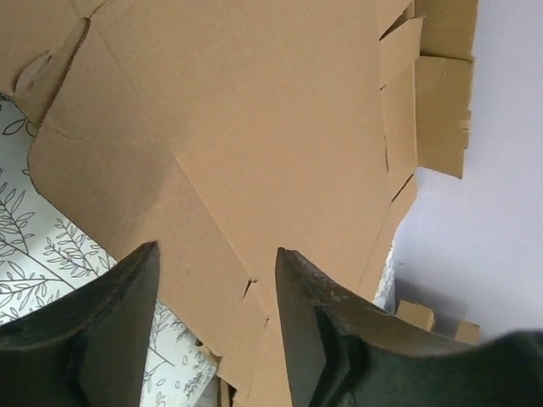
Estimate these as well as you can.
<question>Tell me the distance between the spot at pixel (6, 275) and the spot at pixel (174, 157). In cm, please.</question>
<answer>~8.0 cm</answer>
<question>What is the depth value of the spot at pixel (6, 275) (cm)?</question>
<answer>~14.0 cm</answer>
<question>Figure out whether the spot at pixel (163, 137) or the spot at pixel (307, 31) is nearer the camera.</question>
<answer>the spot at pixel (163, 137)</answer>
